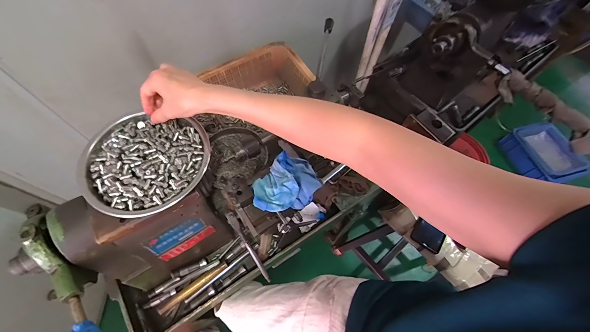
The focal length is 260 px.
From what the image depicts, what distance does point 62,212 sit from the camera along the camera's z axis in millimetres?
389

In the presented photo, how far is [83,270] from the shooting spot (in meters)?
0.410

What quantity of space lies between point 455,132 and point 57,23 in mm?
1023

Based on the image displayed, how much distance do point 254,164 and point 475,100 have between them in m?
0.867

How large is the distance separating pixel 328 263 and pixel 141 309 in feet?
2.752

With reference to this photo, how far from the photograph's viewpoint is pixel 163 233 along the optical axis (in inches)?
18.10

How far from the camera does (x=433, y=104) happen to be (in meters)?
0.967

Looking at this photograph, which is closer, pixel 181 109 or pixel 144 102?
pixel 181 109

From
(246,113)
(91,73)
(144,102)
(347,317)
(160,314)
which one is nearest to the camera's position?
(246,113)

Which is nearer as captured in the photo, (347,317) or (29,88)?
(347,317)

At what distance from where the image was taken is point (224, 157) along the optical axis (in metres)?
0.564

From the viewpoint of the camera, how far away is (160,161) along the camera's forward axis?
359 millimetres

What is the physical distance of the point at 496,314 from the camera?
189mm

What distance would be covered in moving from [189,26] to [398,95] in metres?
0.678

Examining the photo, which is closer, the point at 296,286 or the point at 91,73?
the point at 296,286

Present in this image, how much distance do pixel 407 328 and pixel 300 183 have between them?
262 mm

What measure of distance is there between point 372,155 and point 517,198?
12.7 cm

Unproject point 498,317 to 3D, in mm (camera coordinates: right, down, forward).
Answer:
(147, 110, 188)

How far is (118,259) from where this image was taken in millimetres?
456

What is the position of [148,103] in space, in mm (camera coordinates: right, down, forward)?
(-213, -91, 380)

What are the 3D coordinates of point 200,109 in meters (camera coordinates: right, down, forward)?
(-0.122, -0.073, 0.336)

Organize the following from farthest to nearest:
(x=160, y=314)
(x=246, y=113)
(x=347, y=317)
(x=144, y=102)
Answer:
(x=160, y=314) > (x=347, y=317) > (x=144, y=102) > (x=246, y=113)

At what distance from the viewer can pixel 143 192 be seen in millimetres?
341
